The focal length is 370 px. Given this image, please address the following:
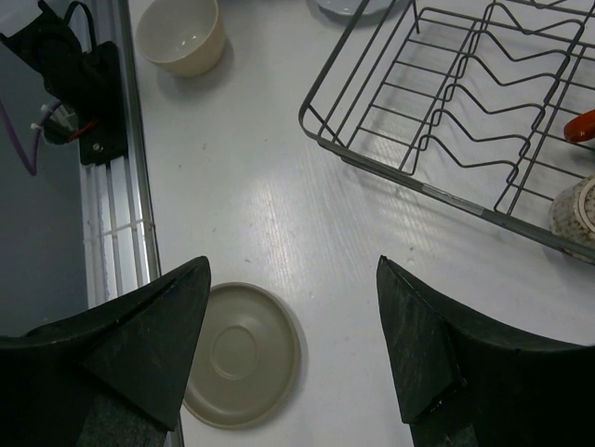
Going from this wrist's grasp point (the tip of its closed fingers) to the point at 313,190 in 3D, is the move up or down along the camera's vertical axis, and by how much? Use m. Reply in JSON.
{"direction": "up", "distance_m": 0.054}

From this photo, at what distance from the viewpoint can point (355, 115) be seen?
431mm

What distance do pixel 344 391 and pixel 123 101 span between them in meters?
0.480

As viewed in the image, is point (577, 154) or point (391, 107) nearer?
point (577, 154)

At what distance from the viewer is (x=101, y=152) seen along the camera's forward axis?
1.643 feet

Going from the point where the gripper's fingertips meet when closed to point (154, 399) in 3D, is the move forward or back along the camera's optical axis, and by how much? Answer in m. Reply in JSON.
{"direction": "back", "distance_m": 0.053}

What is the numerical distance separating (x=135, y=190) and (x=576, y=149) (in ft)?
1.665

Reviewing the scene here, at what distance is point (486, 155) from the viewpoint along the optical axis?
378 mm

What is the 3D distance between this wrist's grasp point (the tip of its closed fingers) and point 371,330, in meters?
0.243

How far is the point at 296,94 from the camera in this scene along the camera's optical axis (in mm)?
460

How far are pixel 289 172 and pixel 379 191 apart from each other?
108mm

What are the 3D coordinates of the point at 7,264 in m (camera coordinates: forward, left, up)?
(0.504, 0.414, -0.059)

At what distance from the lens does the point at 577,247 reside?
9.90 inches

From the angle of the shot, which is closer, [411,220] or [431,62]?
[411,220]

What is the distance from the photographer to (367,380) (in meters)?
0.352

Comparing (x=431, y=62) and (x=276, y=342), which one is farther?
(x=431, y=62)

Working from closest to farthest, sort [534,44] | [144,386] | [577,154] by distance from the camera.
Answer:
[144,386] < [577,154] < [534,44]

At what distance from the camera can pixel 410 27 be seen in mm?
444

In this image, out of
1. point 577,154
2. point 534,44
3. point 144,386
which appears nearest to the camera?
point 144,386

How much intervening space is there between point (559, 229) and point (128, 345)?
342mm

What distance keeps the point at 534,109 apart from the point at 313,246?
10.69 inches

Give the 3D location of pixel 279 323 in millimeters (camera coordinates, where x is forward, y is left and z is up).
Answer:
(382, 27, -106)

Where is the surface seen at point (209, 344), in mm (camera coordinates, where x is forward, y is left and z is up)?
(395, 103, -132)

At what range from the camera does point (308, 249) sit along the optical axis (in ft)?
1.320

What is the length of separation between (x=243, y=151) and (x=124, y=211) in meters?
0.177

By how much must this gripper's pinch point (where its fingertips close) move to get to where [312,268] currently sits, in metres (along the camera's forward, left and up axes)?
(0.246, -0.014, -0.032)

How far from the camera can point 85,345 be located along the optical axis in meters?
0.067
